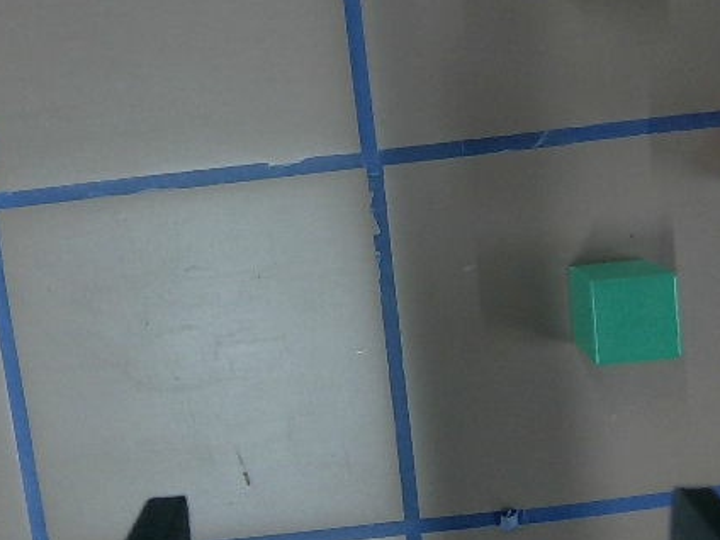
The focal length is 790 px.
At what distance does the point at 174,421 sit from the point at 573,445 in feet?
0.84

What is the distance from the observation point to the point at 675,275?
438 millimetres

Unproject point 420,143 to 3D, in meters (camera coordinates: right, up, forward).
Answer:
(0.037, 0.077, 0.473)

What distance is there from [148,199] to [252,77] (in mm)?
98

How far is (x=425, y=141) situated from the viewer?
473 mm

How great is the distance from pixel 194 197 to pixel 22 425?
185 millimetres

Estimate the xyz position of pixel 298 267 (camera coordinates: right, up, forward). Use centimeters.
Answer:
(-3.8, 0.2, 48.8)

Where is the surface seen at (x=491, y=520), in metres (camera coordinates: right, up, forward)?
(0.085, -0.161, 0.517)

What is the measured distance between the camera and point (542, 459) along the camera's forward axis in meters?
0.51

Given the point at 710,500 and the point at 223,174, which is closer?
the point at 710,500

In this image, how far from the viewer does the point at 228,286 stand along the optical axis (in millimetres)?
491

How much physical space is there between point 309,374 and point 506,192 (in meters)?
0.17

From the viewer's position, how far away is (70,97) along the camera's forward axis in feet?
1.54

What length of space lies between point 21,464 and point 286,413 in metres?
0.17

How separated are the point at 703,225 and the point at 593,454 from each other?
16.0 centimetres

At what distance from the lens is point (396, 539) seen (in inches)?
20.54

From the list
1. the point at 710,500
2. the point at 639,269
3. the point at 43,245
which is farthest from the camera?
the point at 43,245

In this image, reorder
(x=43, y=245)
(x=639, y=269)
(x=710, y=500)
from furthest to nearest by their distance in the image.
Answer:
(x=43, y=245)
(x=639, y=269)
(x=710, y=500)

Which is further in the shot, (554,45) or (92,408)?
(92,408)

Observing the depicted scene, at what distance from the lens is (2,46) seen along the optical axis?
1.524ft

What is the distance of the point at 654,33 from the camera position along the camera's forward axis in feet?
1.50

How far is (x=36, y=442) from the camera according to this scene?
0.51 m
